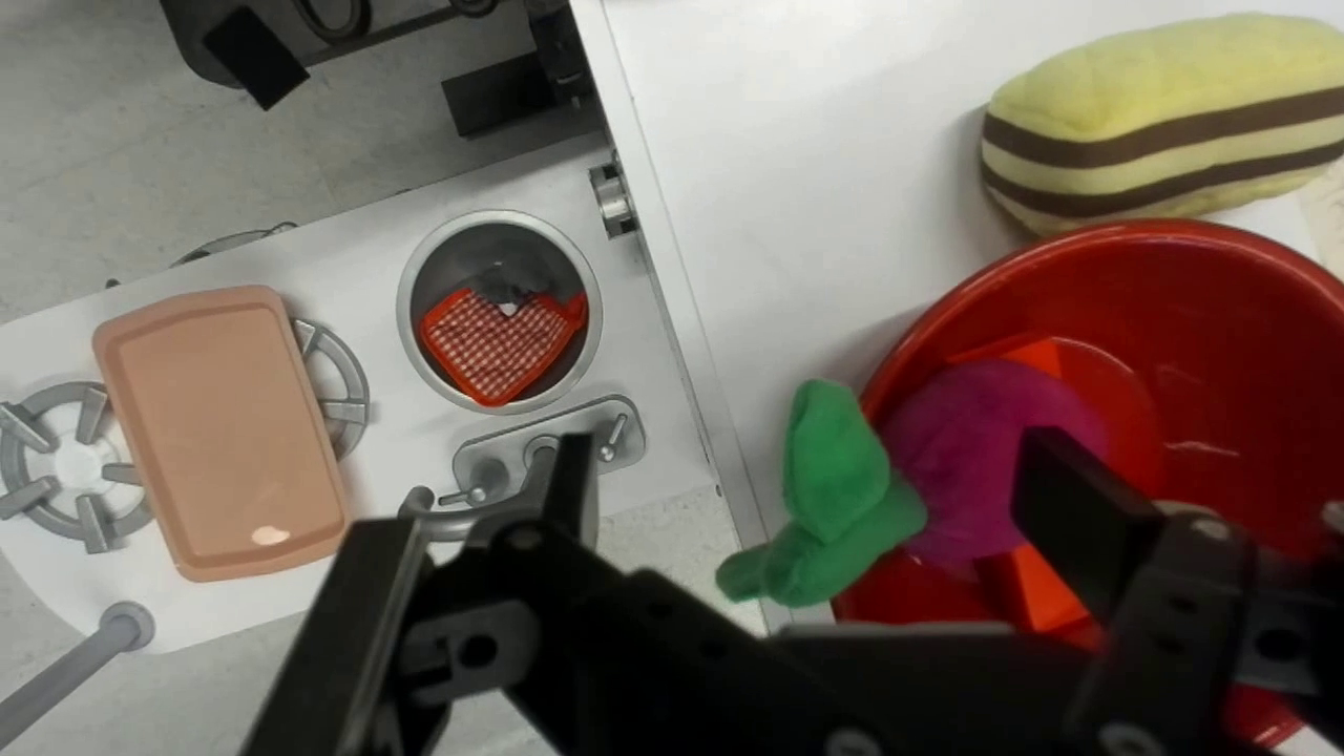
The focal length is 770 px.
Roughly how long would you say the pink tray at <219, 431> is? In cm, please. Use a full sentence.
The estimated length of the pink tray at <219, 431> is 23 cm.
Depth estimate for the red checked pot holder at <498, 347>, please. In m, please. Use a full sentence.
In camera coordinates, the red checked pot holder at <498, 347> has a depth of 0.62 m.
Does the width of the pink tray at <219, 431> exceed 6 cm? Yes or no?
yes
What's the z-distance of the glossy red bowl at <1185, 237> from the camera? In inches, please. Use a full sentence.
The glossy red bowl at <1185, 237> is at a depth of 7 in.
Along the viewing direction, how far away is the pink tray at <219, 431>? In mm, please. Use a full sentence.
Measured from the camera, the pink tray at <219, 431> is 600 mm away.
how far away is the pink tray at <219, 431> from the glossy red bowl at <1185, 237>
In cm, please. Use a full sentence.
The distance of the glossy red bowl at <1185, 237> from the pink tray at <219, 431> is about 64 cm.
